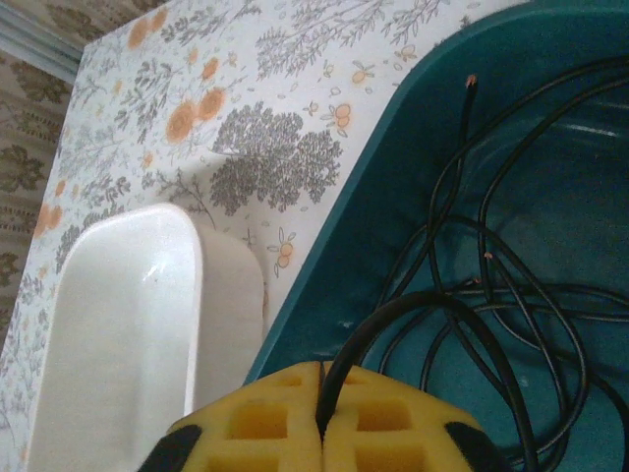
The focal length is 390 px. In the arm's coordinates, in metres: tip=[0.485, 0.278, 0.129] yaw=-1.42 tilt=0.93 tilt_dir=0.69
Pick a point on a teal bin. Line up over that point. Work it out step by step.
Teal bin: pixel (560, 206)
Going straight down, the gripper lands at: (450, 370)
Gap right in the image ~ 0.057 m
Gap up in the image ~ 0.066 m
Image right, in the arm's axes = (cos(yaw), sin(yaw)) = (cos(-1.42), sin(-1.42)) = (0.150, -0.989)
Image up, in the arm's axes = (-sin(yaw), cos(yaw)) = (0.989, 0.150)
Move = gap right * image right + gap up * image up = 0.057 * (0.150, -0.989) + 0.066 * (0.989, 0.150) = (0.074, -0.046) m
Goal = tip + move = (0.485, 0.278) + (0.074, -0.046) = (0.559, 0.232) m
Distance to move = sqrt(0.074**2 + (-0.046)**2) = 0.087 m
Already lined up (within 0.02 m)? 0.087 >= 0.02, so no
